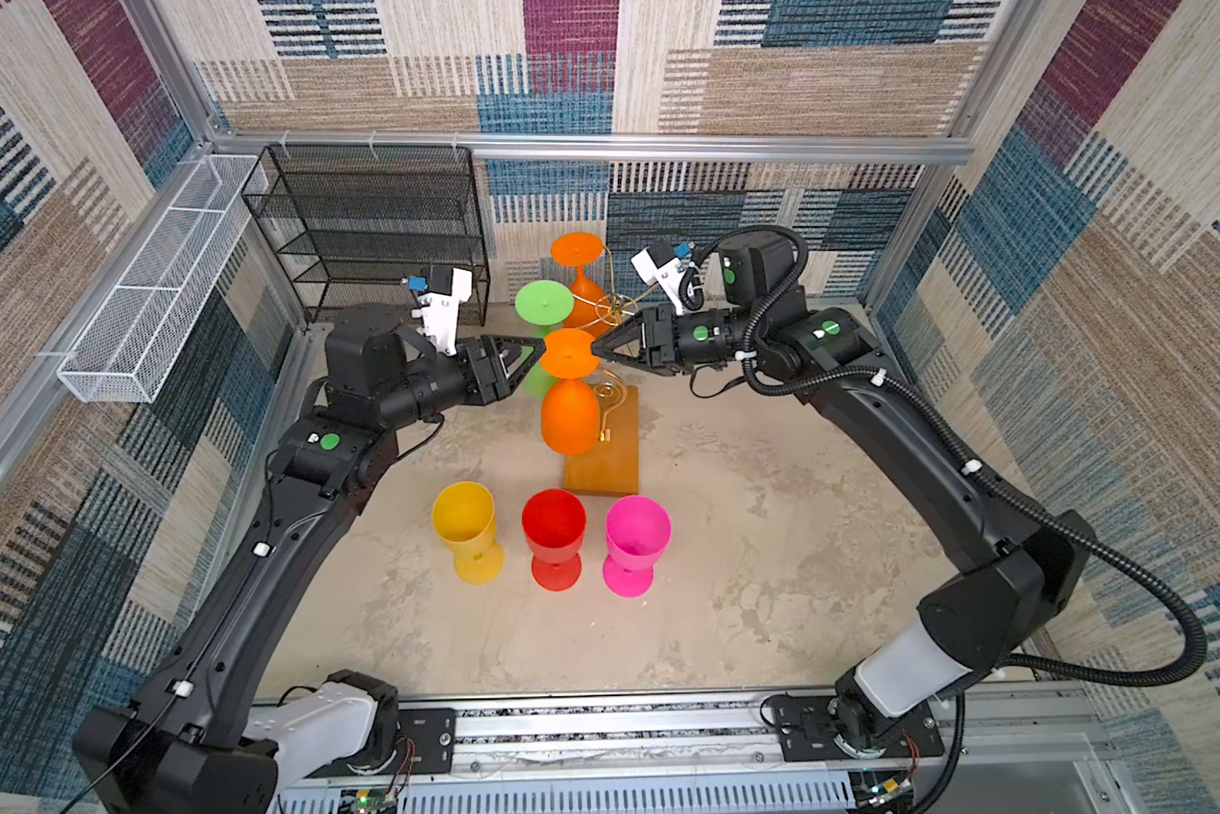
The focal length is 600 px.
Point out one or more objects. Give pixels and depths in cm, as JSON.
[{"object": "red wine glass", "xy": [554, 535], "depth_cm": 75.0}, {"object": "pink wine glass", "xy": [639, 529], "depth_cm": 81.1}, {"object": "yellow wine glass", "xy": [457, 517], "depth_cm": 80.6}, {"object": "black mesh shelf", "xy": [365, 222], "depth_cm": 111.0}]
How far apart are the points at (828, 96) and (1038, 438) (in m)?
0.593
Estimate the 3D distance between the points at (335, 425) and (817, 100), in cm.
87.4
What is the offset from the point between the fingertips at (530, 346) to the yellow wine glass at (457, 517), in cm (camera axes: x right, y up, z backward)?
-10.5, -22.6, -13.3
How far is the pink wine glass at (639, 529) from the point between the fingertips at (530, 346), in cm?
31.4
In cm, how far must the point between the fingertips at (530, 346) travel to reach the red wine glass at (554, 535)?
24.9
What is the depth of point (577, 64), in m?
0.890
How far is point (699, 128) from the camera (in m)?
0.981
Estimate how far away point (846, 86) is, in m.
0.927
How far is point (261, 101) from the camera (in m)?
0.919
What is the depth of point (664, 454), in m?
1.017
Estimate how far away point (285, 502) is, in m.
0.466
